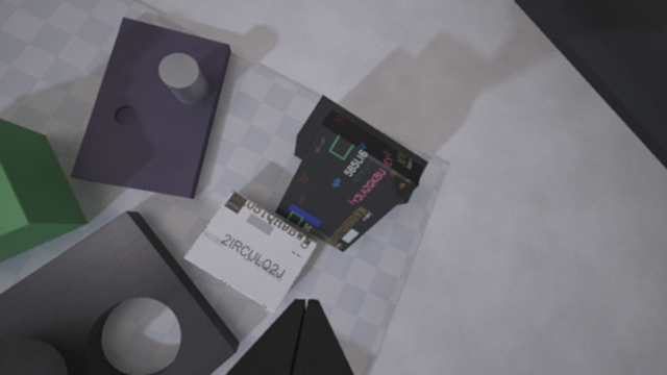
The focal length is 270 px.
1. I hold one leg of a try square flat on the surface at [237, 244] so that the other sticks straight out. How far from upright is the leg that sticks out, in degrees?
0
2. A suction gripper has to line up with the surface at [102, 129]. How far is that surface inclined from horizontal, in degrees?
0
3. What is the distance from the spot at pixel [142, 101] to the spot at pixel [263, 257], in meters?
0.145
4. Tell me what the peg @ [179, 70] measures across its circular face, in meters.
0.025
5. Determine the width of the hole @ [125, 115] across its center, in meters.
0.014
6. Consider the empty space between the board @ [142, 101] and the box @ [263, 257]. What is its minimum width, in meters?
0.023
